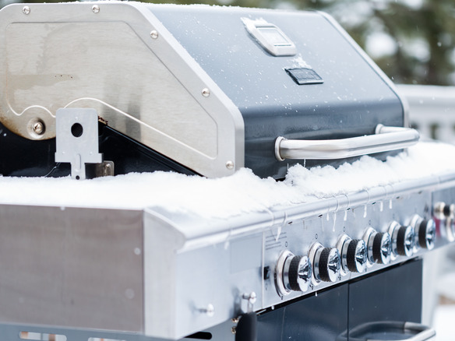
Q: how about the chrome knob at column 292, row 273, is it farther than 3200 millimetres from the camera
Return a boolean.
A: False
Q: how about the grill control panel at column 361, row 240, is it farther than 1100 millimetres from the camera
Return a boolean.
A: True
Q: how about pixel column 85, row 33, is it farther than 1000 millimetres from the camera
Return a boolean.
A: True
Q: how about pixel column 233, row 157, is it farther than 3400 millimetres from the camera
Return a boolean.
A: False
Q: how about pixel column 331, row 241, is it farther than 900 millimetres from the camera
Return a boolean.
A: True
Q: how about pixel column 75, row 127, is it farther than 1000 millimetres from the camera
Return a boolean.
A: True
